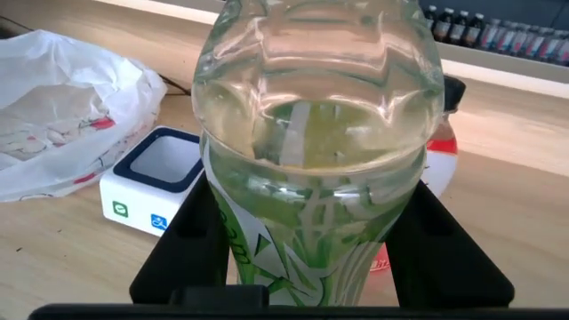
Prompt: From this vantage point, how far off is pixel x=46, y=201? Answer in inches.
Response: Depth: 13.0 in.

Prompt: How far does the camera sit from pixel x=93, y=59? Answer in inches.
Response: I'd say 19.3 in.

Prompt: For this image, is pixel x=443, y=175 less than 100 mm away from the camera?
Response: no

